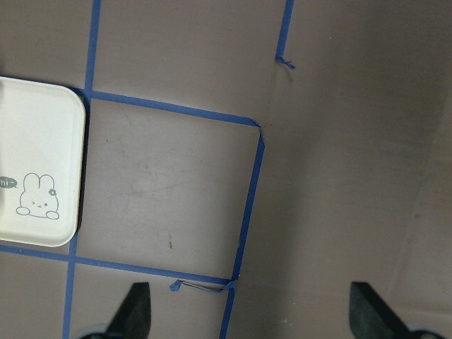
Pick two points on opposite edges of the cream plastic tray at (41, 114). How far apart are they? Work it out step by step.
Real size ≈ 22.7 cm
Edges: (42, 83), (42, 245)
Apparent size = 245 - 83 = 162 px
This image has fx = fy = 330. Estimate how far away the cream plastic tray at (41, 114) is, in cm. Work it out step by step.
Depth = focal length * real size / apparent size = 330 * 22.7 / 162 = 46.2 cm
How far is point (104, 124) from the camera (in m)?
0.44
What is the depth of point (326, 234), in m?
0.48
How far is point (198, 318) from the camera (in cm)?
50.4
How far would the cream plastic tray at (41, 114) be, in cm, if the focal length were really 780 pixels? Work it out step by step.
Depth = focal length * real size / apparent size = 780 * 22.7 / 162 = 109.3 cm
